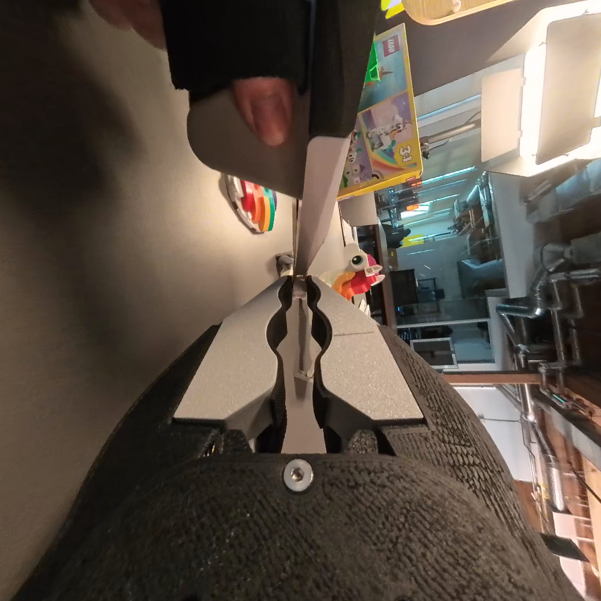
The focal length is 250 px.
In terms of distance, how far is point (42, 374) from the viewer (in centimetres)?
7.5

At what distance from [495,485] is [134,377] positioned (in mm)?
115

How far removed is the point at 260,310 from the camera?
10.4 cm

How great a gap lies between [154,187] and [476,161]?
6.578 metres

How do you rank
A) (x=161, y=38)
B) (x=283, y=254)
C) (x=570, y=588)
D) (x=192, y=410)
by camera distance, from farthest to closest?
(x=283, y=254)
(x=161, y=38)
(x=192, y=410)
(x=570, y=588)

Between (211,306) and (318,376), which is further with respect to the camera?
(211,306)

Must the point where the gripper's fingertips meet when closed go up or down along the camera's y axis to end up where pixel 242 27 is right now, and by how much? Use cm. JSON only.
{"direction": "up", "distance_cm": 6.4}

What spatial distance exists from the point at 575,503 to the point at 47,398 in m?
6.824

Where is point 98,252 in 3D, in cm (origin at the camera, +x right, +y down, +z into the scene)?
(-7.4, -1.8, 9.3)

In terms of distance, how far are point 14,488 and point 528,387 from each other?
5955 millimetres

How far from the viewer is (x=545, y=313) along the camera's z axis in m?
4.142

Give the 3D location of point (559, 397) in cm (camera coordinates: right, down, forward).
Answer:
(367.7, 137.4, 357.5)

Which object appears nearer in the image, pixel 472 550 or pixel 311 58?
pixel 472 550

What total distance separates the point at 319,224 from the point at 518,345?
5.739 meters

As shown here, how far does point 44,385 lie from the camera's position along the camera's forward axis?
7.5 centimetres

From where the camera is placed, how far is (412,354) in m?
0.083

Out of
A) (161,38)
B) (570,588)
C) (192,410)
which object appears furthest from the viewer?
(161,38)

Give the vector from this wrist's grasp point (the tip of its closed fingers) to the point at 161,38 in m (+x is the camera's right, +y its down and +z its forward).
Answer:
(-0.051, -0.082, -0.061)

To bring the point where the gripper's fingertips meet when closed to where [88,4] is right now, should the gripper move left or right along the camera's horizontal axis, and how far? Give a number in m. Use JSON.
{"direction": "left", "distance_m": 0.085}

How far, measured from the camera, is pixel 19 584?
0.066 m

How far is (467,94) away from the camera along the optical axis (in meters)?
3.872

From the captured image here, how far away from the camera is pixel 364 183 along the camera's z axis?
0.391 m

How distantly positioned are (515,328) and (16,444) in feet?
20.199

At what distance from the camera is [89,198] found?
3.65 inches

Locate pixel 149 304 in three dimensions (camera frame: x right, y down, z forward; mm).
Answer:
(-65, 2, 109)

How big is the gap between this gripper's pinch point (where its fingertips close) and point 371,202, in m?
0.512
